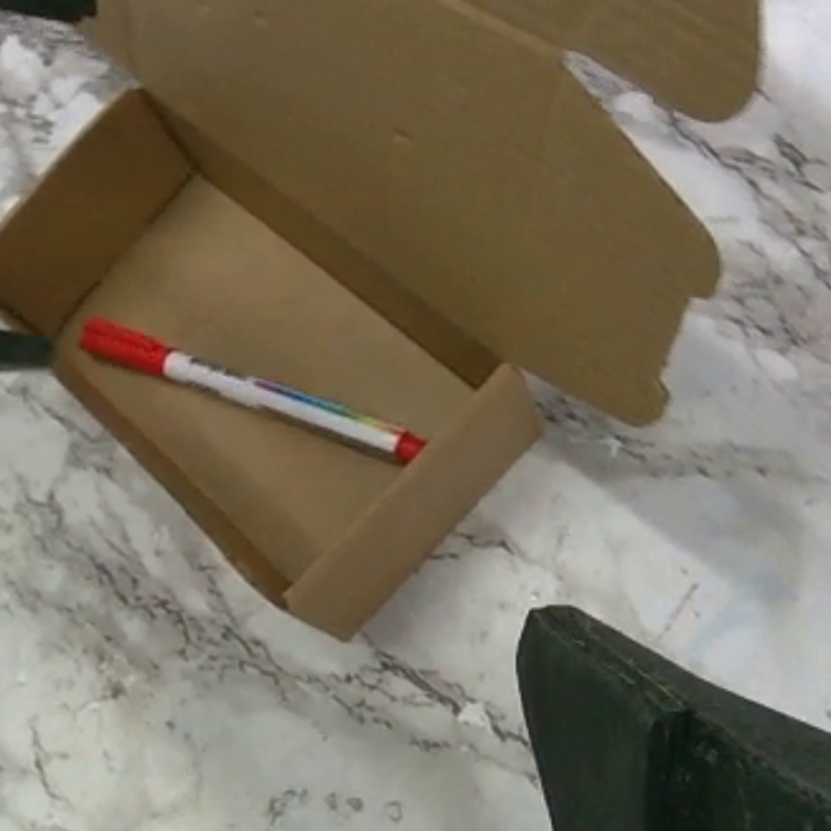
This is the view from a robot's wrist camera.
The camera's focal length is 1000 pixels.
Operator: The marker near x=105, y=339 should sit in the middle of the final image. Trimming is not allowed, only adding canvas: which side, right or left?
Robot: Left
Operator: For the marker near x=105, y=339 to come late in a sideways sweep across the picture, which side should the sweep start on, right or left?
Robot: Right
